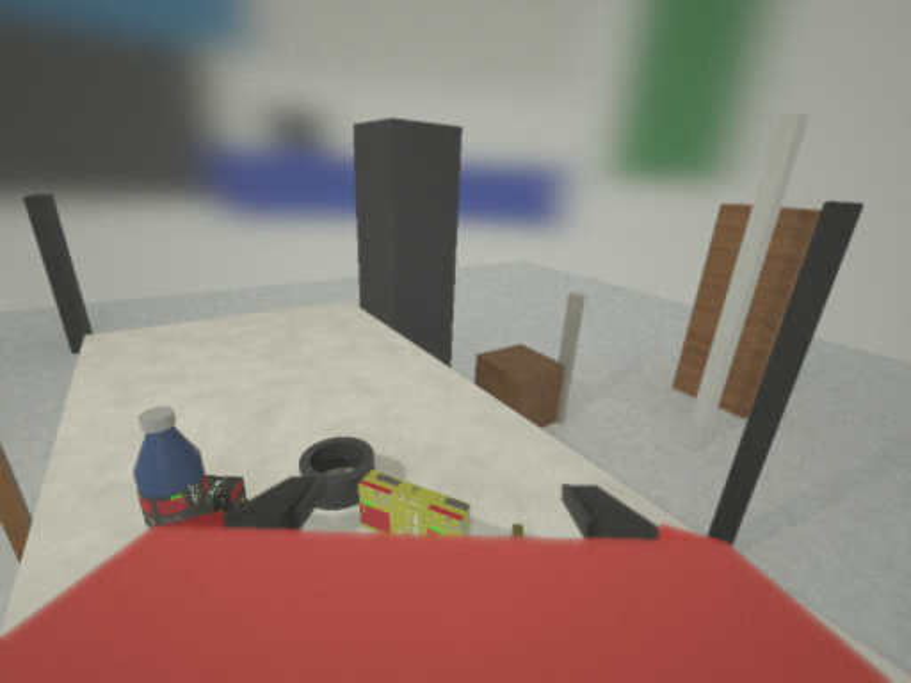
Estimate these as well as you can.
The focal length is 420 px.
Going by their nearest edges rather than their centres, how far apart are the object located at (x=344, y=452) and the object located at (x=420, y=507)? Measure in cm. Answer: 2.6 cm
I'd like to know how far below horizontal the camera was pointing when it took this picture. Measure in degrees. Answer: 22°
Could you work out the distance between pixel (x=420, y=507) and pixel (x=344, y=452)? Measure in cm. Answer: 20.3 cm
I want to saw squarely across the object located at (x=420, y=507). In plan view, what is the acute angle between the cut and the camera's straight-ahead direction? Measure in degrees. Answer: 23°
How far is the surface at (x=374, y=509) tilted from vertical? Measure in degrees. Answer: 0°
